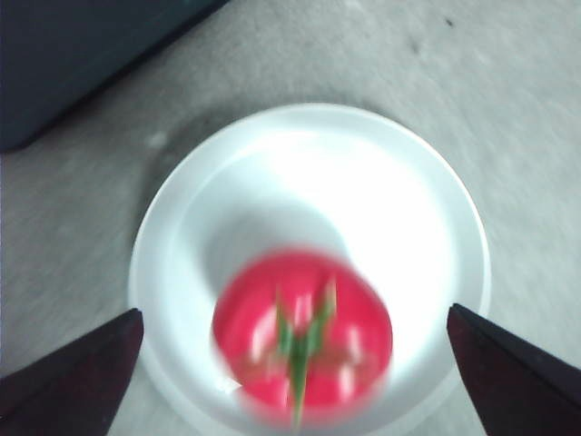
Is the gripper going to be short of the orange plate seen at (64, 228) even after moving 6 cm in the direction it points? Can't see any orange plate
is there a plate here Yes
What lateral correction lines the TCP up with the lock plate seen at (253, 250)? Lock plate not found
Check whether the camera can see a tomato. Yes
